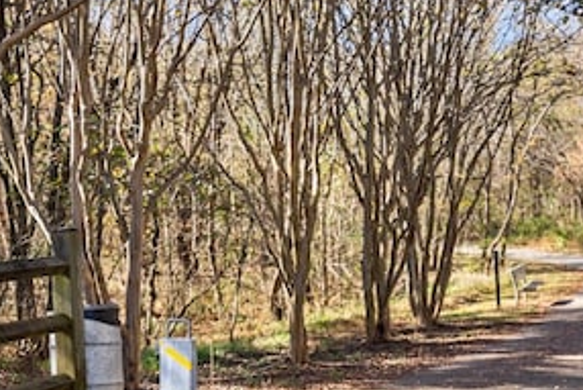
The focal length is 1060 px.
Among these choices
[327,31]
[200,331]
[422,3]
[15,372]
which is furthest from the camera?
[200,331]

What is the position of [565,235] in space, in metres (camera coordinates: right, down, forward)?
(14.56, 2.14, 55.30)

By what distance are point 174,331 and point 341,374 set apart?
7.55 meters

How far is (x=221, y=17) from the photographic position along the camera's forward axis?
1547 centimetres

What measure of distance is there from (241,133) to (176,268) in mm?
5990

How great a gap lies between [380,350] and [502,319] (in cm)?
634

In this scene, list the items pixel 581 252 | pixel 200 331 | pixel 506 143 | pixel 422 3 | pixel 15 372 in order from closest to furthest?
1. pixel 15 372
2. pixel 422 3
3. pixel 200 331
4. pixel 506 143
5. pixel 581 252

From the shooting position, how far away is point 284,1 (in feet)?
47.8

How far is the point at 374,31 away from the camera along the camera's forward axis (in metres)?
17.2

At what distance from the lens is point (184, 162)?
12811 millimetres

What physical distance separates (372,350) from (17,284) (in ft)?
17.5

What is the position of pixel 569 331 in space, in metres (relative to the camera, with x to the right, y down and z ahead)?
(5.02, 2.46, 18.70)

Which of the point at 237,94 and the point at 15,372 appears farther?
the point at 237,94

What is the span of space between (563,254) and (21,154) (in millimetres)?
43585

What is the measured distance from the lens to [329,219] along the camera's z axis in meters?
26.1

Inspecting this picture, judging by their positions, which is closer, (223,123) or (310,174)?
(310,174)

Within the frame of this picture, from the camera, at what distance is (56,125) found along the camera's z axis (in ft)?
49.3

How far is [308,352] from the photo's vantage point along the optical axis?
611 inches

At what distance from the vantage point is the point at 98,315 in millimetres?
9870

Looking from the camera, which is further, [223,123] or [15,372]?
[223,123]

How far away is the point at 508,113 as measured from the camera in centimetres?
2265

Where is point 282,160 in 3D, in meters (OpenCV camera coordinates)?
(-0.12, -0.48, 14.91)

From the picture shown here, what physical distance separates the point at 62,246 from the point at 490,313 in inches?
664
